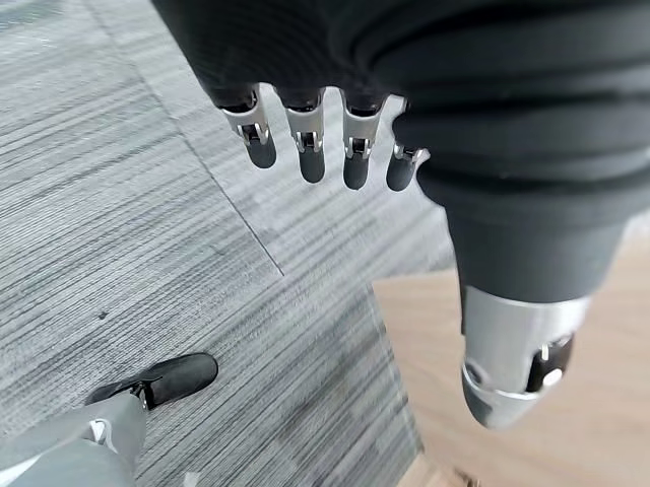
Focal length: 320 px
**From pixel (103, 29), how far is pixel (182, 319) (cm)?**
53.0 centimetres

**What's the range from the camera to pixel (222, 287) (cm)?**
58.6 centimetres

**Depth ordering question: pixel (589, 428) in front of pixel (230, 143) relative to the camera?**
yes

**What's the as-the-crow-flies distance from pixel (230, 143) to pixel (222, 287) (cm)?**
28.6 centimetres

**What's the distance between pixel (206, 74) and pixel (589, 428) (cm)?**
51.2 centimetres

**the depth at pixel (103, 29) (cm)?**
55.8 centimetres

**Need the farther of pixel (182, 319) and pixel (543, 18) from the camera.**
pixel (182, 319)

**What depth does the camera see pixel (206, 74) at (cm)?**
8.8 centimetres

